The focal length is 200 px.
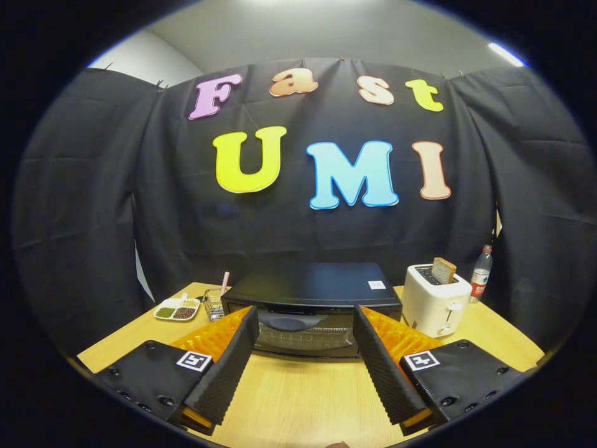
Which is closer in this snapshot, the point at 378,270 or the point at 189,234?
the point at 378,270

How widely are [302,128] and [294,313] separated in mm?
749

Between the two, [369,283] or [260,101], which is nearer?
[369,283]

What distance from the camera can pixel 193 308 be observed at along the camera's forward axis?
47.4 cm

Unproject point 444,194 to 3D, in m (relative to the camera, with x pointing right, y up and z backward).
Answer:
(0.628, 0.151, -0.686)

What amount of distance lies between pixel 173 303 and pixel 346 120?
39.28 inches

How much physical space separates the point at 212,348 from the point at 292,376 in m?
0.315

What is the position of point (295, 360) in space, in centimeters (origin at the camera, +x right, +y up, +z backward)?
(-1.1, -31.3, -31.0)

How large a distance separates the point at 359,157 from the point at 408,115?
37.6 cm

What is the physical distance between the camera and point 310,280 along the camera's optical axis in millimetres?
397

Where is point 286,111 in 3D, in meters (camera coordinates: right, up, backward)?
(-0.057, 0.554, -0.727)

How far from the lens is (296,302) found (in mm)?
301

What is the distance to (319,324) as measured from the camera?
11.28 inches

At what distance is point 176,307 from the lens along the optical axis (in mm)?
468

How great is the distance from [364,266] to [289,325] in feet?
0.926

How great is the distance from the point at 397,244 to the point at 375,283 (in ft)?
1.474

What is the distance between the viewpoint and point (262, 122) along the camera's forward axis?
739 millimetres

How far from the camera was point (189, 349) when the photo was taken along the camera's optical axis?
7.1 cm

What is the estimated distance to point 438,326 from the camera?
30.8 cm

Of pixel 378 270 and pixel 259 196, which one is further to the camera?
pixel 259 196

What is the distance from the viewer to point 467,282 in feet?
1.015
